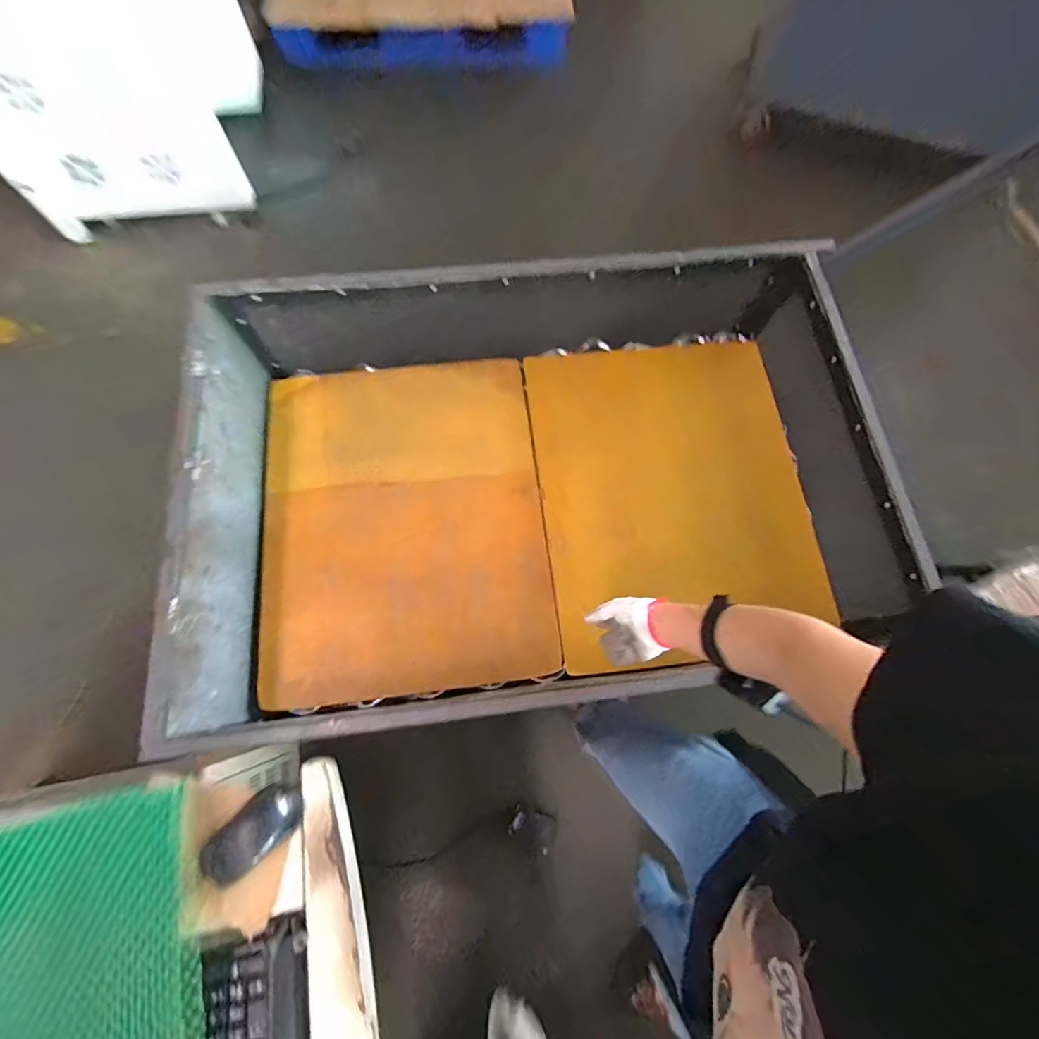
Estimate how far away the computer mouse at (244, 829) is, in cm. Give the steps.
Endpoints: (203, 877), (299, 784)
Physical size ≈ 15.4 cm
Size in the image = √((299 - 203)² + (877 - 784)²) = 134 px
Focal length ≈ 480 px
Distance = focal length · physical size / size in the image = 480 · 15.4 / 134 = 55.2 cm
